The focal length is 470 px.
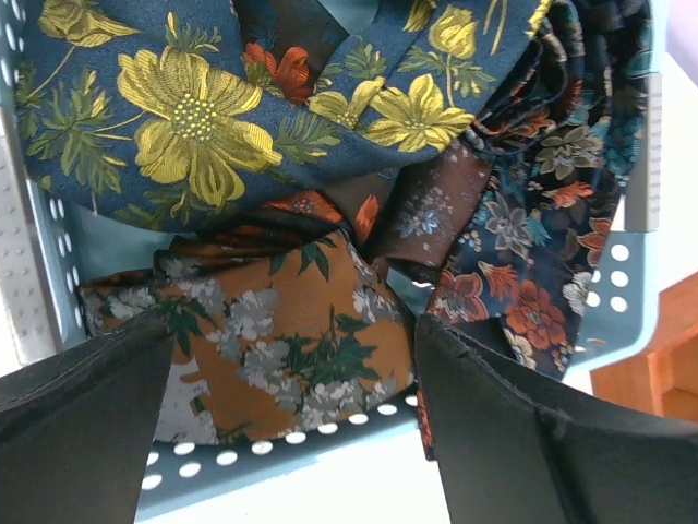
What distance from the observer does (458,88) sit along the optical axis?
177 mm

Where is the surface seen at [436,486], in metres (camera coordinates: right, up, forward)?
(0.060, -0.155, 0.329)

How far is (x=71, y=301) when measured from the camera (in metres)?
0.17

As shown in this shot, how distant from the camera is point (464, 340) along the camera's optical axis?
119mm

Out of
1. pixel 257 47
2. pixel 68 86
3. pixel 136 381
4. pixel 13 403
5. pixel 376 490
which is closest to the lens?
pixel 13 403

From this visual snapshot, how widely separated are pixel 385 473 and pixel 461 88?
24.0cm

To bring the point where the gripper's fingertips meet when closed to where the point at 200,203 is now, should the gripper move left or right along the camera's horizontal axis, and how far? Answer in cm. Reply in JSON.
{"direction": "left", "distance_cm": 2.9}

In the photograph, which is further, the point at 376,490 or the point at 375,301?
the point at 376,490

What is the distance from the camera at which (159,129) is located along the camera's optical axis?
5.46 inches

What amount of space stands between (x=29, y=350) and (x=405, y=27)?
17.6cm

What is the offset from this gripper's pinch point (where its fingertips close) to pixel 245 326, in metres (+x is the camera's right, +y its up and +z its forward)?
(-0.018, -0.005, 0.019)

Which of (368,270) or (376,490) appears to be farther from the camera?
(376,490)

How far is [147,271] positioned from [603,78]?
238mm

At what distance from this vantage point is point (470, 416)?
10.0 cm

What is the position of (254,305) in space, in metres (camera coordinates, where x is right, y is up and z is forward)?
(-0.034, -0.015, 0.165)

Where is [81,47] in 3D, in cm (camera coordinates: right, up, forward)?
(-8.2, 6.6, 13.8)

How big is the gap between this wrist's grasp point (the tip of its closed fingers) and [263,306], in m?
0.02

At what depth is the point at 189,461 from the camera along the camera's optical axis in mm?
175

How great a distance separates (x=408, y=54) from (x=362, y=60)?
0.68 inches

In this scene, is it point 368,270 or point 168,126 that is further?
point 368,270

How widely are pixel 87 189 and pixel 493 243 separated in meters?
0.17

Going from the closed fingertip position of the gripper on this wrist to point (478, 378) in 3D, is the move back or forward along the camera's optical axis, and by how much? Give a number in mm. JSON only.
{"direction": "back", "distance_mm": 52}

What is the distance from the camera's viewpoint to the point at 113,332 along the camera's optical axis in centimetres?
11.4

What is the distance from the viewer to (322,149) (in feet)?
0.47

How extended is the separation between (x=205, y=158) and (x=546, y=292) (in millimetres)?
172

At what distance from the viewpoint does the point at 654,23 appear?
237 millimetres

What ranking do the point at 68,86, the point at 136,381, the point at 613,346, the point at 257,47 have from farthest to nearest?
the point at 613,346 > the point at 257,47 > the point at 68,86 > the point at 136,381
